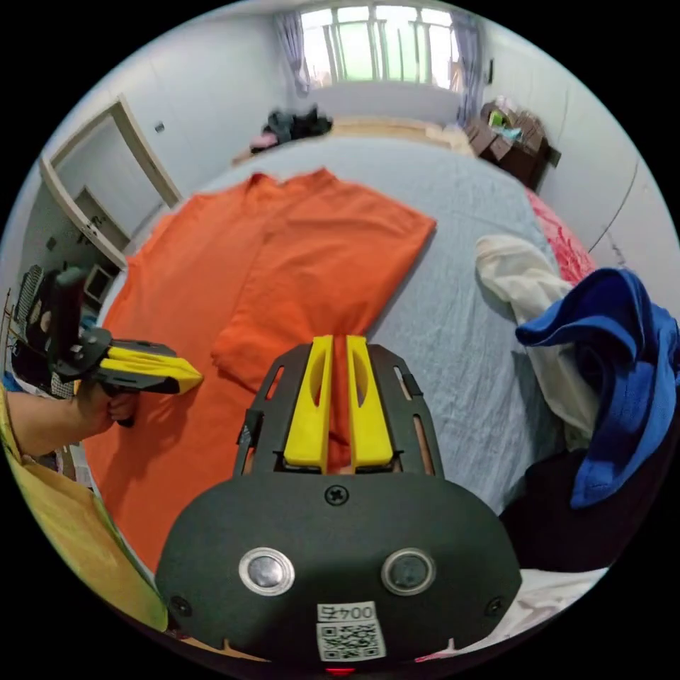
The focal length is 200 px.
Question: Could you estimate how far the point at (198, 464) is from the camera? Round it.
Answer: The point at (198, 464) sits about 0.18 metres away.

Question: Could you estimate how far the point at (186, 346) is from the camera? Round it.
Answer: The point at (186, 346) sits about 0.24 metres away.

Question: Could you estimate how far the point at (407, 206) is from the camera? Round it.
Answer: The point at (407, 206) sits about 0.29 metres away.

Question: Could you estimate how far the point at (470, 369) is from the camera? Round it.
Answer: The point at (470, 369) sits about 0.18 metres away.

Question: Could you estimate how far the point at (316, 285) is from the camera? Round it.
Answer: The point at (316, 285) sits about 0.23 metres away.

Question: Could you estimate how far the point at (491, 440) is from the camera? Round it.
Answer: The point at (491, 440) sits about 0.15 metres away.

